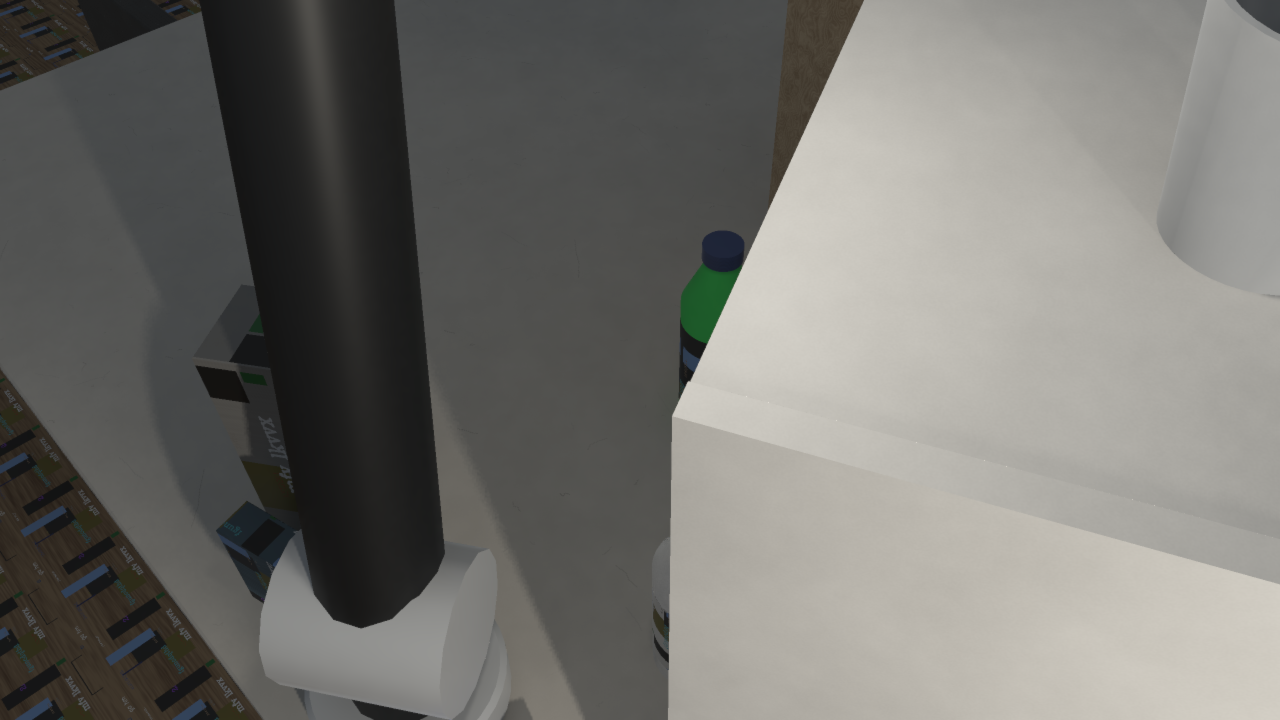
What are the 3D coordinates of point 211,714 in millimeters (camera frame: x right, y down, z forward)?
(-685, 567, 1665)

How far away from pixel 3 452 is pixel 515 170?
150.7cm

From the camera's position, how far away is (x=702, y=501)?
306 millimetres

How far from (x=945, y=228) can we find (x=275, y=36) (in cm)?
25.8

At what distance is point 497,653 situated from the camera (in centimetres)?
68.0

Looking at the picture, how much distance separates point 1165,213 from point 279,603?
485mm

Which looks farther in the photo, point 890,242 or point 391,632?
point 391,632

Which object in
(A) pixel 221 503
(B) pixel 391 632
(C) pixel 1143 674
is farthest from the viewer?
(A) pixel 221 503

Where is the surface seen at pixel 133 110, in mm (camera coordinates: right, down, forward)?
(-573, -282, 1178)

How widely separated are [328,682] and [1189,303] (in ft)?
1.589

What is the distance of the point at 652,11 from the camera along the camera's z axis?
4.308ft

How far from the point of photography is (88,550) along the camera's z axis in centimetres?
187.8

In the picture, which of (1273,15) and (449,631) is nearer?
(1273,15)

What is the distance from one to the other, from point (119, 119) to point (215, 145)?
0.436ft

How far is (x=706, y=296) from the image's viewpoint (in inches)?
29.45

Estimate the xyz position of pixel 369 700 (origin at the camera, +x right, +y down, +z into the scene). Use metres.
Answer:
(-0.156, 0.197, 0.601)

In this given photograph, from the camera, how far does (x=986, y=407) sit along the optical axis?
0.932 ft

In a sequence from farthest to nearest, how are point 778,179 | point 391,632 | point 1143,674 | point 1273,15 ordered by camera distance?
point 778,179 → point 391,632 → point 1273,15 → point 1143,674

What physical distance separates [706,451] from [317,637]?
375mm

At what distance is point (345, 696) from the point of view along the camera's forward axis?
0.607 meters

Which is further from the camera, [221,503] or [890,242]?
[221,503]

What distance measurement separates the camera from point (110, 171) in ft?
3.612

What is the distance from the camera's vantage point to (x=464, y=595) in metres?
0.593
